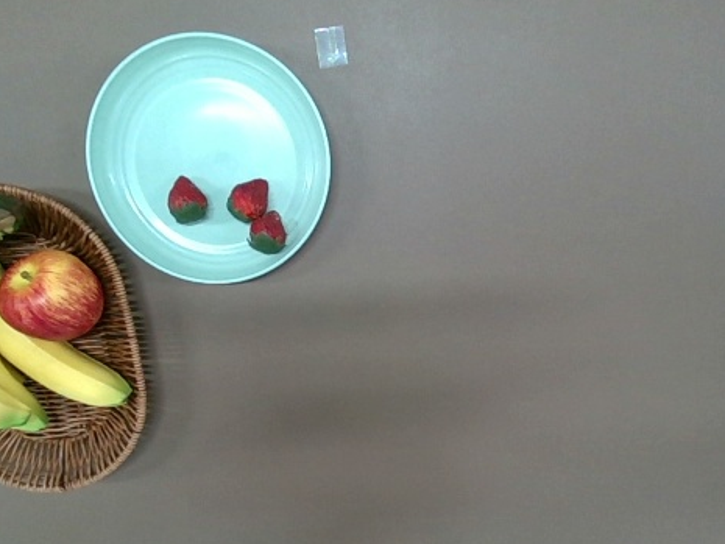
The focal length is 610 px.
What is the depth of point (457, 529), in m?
0.616
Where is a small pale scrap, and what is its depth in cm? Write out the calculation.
Location: (331, 47)
Opposite edges: (328, 26), (334, 66)
Size in pixels = sqrt((334 - 328)^2 + (66 - 26)^2) = 40 px
Physical size ≈ 3.1 cm
Depth = focal length * physical size / size in pixels = 610 * 3.1 / 40 = 47.3 cm
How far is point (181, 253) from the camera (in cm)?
52.1
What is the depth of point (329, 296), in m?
0.548
